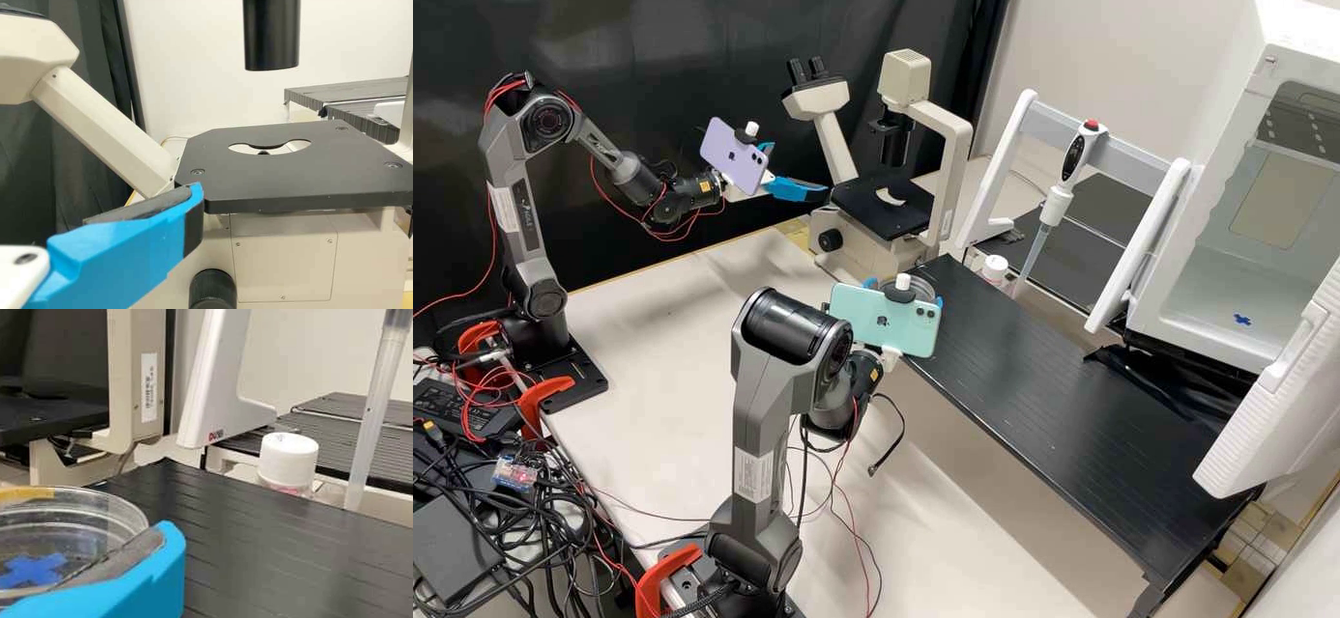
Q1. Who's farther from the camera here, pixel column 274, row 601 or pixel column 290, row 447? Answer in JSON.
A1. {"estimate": "pixel column 290, row 447"}

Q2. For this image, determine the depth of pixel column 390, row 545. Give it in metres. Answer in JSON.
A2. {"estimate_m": 0.251}

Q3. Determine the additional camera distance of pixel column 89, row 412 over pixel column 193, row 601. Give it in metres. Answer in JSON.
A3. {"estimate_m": 0.244}

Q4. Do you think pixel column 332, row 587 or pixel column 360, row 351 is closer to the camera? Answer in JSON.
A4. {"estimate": "pixel column 332, row 587"}

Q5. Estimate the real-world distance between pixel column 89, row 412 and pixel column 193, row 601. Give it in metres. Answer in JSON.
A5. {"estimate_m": 0.281}

